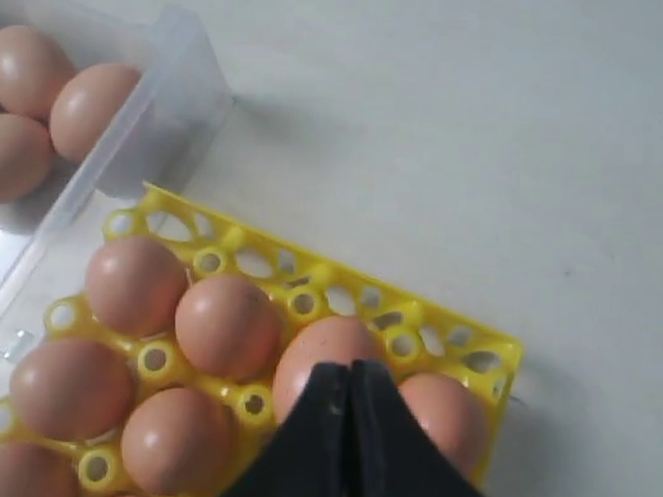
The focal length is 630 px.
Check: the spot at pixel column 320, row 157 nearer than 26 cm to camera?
No.
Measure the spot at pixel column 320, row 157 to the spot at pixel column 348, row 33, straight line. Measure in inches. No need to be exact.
3 in.
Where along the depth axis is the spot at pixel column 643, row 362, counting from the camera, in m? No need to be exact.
0.31 m.
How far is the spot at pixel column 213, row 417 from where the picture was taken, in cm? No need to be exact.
26 cm.
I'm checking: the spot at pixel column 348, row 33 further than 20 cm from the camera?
Yes.
